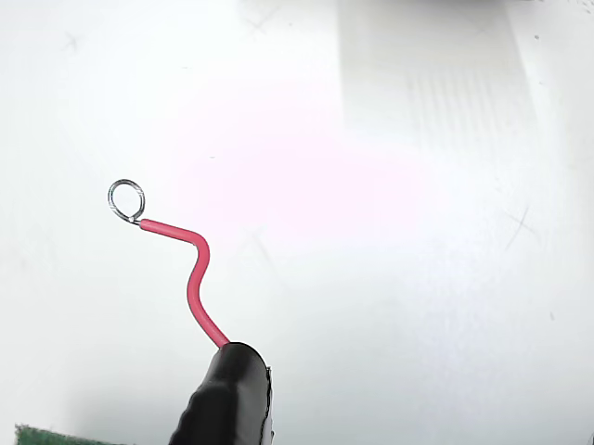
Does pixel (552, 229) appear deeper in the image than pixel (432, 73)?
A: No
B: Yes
A
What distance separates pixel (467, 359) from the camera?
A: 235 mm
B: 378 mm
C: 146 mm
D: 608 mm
A
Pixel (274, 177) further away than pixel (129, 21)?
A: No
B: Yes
A
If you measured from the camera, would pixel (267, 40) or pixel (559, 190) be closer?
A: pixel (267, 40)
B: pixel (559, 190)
B
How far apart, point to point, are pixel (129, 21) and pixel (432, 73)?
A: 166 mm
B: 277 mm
A
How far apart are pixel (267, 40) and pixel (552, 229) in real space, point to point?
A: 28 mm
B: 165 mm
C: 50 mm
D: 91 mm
B
